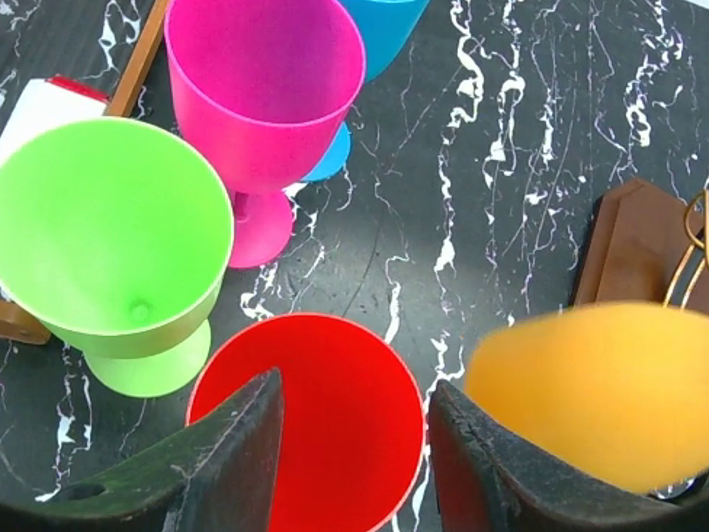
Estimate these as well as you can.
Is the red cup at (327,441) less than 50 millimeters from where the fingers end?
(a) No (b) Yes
a
